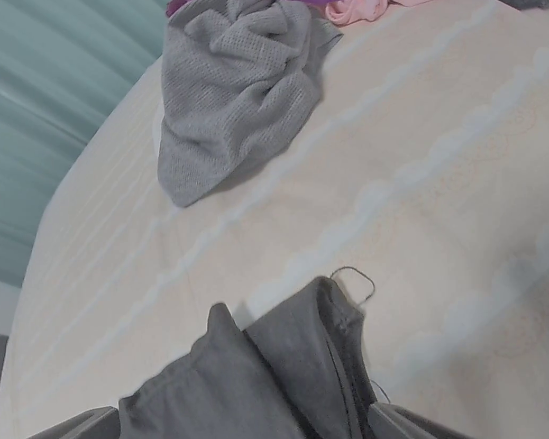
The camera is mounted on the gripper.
- Tell me how far into the scene the point at x=339, y=369 sits, measured from the camera.
[A] 4.4 inches
[B] 7.8 inches
[C] 2.5 inches
- A
- What is the depth value of the point at x=10, y=371?
[A] 4.6 inches
[B] 19.4 inches
[C] 9.4 inches
- B
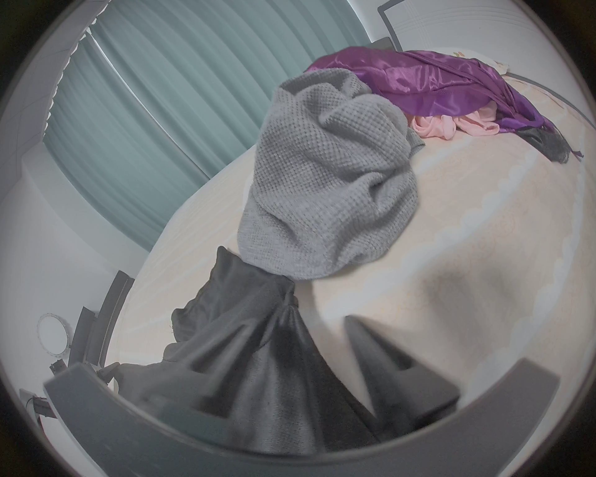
- Tell me how far into the scene the point at x=441, y=282 sits, measured from the camera.
[A] 2.8 inches
[B] 5.9 inches
- A
- What is the depth value of the point at x=422, y=288?
[A] 6.6 inches
[B] 1.4 inches
[C] 14.3 inches
[D] 3.0 inches
- D
